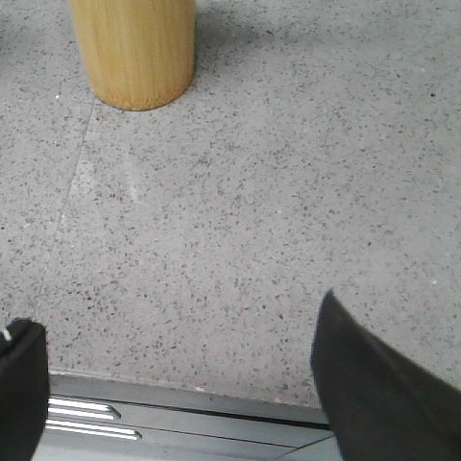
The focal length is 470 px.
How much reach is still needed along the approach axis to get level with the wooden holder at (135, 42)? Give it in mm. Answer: 206 mm ahead.
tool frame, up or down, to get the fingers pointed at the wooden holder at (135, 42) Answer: Move up.
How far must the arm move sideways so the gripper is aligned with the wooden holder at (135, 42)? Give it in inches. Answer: Should be 0.9 in to the left.
